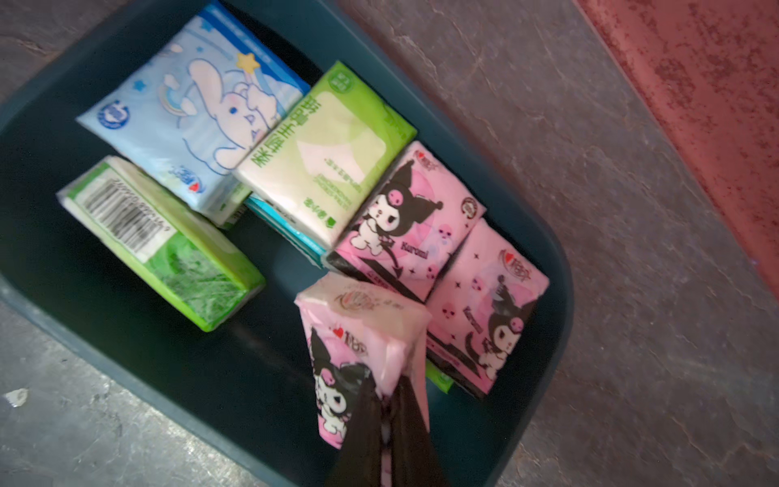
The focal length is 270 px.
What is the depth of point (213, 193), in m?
0.118
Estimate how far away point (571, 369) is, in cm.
22.6
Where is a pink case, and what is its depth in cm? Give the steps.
Location: (488, 291)
Edges: (443, 371), (515, 250)
Apparent size = √((515 - 443)² + (371 - 250)²) = 141 px
Physical size ≈ 7.1 cm
Distance from the camera = focal length · physical size / apparent size = 270 · 7.1 / 141 = 13.6 cm
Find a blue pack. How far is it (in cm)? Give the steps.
Location: (188, 115)
Edges: (148, 173), (258, 41)
Apparent size = √((258 - 148)² + (173 - 41)²) = 172 px
Physical size ≈ 7.1 cm
Distance from the camera = focal length · physical size / apparent size = 270 · 7.1 / 172 = 11.1 cm
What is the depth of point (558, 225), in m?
0.232
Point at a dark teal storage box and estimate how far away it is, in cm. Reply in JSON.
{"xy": [228, 381], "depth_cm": 12.9}
